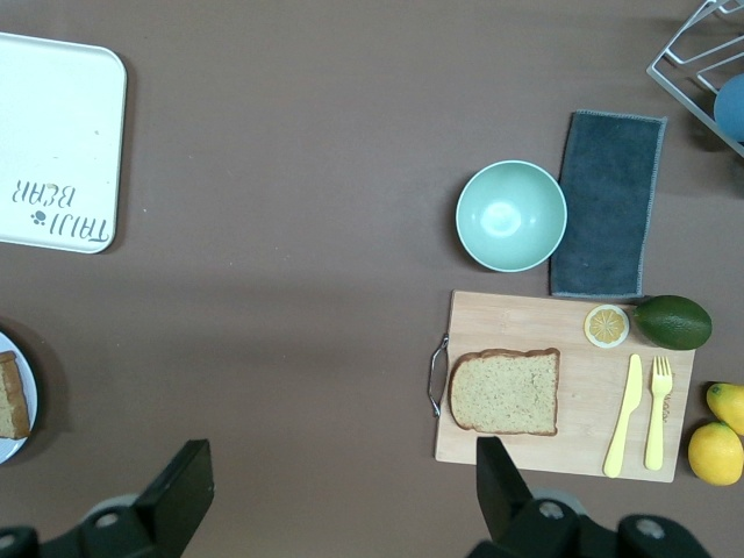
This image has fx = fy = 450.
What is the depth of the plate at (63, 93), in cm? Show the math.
True size ≈ 26.6 cm
Edges: (62, 42), (62, 249)
Size in pixels = 249 - 42 = 207 px
Distance from the camera = focal length · true size / size in pixels = 450 · 26.6 / 207 = 57.8 cm
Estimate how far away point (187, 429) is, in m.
0.623
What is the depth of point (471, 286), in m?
0.599
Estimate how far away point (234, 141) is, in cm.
58.4
